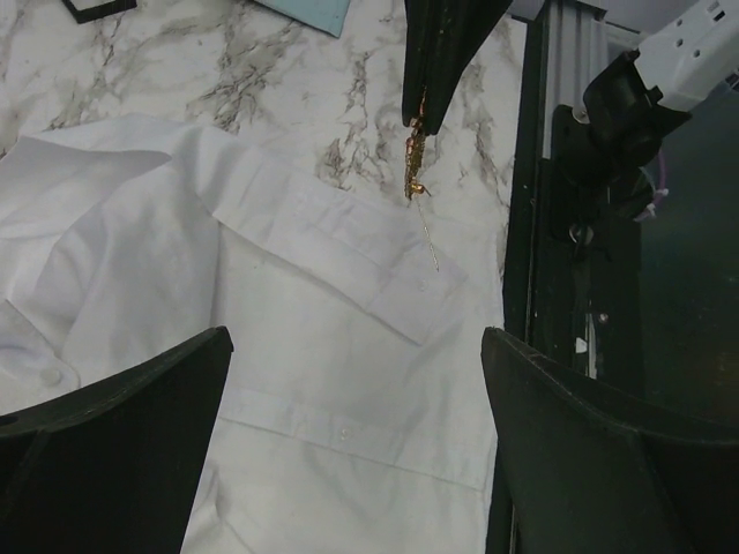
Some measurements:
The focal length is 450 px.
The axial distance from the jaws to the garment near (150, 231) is 7 inches.
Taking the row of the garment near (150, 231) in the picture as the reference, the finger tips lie below it.
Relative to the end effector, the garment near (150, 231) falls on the left.
